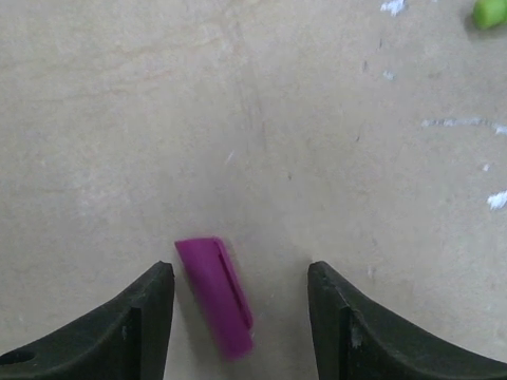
Passing an item from the spot of the pen @ column 502, row 6 to the spot of the magenta cap @ column 212, row 278, which image direction does it move: right or left?
Left
Reading the image line by line, starting at the top like a page of text, which of the magenta cap @ column 212, row 278 or the pen @ column 502, row 6 comes later?
The magenta cap
Rotate the picture 90 degrees clockwise: which edge, top or bottom, is the pen @ column 502, row 6 now closer to?
Bottom
